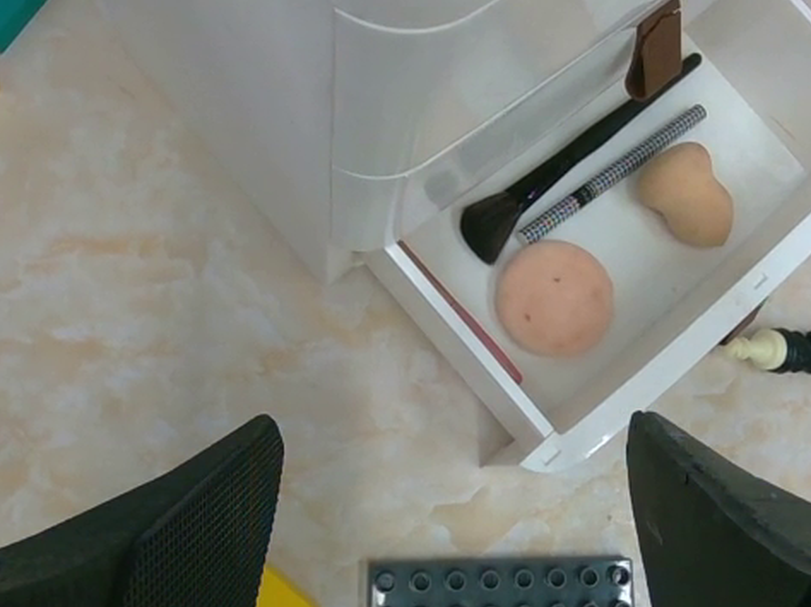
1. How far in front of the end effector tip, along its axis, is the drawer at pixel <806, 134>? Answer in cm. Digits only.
26.0
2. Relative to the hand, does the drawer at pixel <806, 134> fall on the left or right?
right
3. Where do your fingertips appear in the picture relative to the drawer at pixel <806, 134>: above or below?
below
